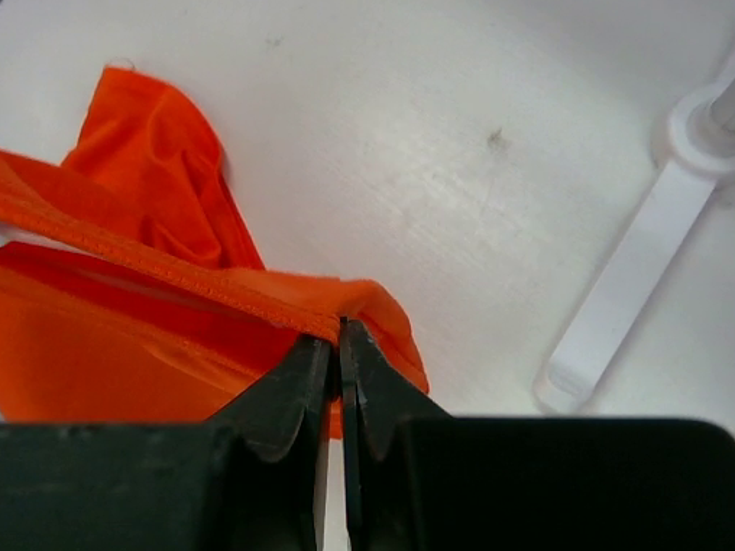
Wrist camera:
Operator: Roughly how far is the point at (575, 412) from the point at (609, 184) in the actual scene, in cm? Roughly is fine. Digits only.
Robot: 14
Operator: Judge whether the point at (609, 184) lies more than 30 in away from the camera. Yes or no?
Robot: No.
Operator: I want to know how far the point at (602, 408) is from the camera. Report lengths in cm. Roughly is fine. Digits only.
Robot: 34
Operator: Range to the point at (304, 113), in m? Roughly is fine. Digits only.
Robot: 0.42
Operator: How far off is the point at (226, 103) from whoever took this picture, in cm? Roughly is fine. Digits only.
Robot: 44
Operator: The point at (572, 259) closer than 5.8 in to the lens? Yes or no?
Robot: No.
